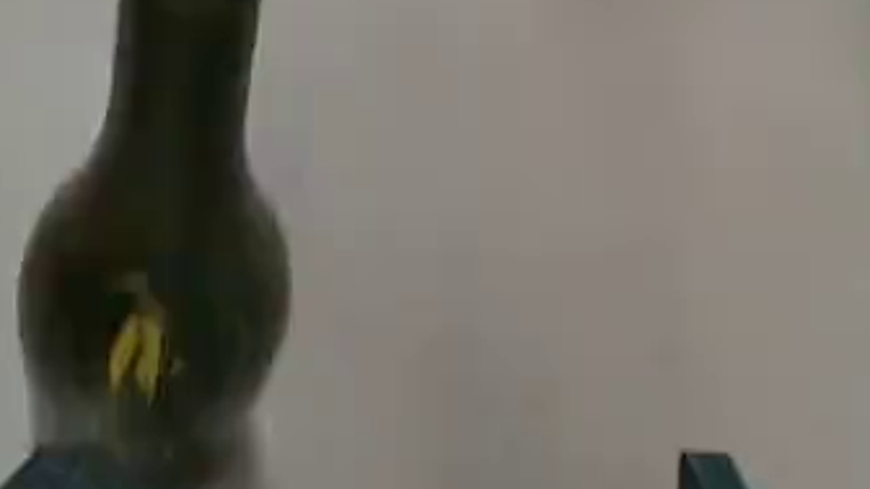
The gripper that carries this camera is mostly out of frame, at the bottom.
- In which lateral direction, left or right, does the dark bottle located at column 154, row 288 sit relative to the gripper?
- Left.
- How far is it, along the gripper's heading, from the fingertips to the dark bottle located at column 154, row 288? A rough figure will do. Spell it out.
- Four inches.
